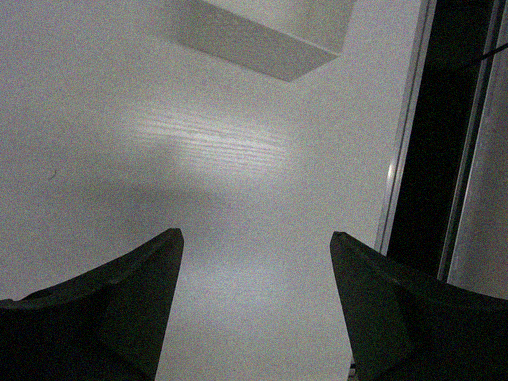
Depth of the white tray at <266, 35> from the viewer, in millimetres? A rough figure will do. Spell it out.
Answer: Two hundred thirty-nine millimetres.
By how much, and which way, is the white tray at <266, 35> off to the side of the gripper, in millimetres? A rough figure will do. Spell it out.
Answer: Nine millimetres to the right.
